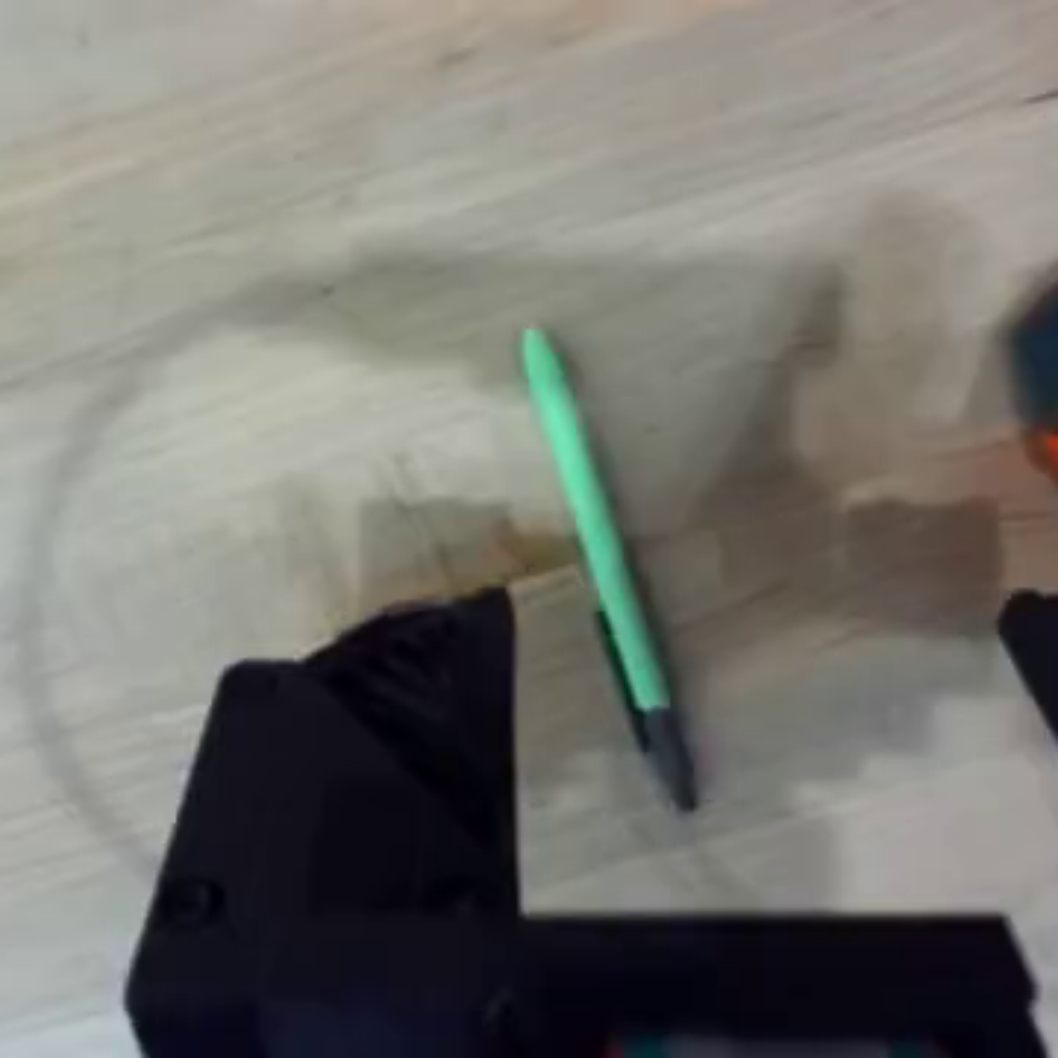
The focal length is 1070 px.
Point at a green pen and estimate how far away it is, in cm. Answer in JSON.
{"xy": [636, 659], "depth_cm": 30.5}
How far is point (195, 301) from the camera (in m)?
0.302
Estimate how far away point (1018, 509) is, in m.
0.315
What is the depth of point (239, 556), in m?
0.309
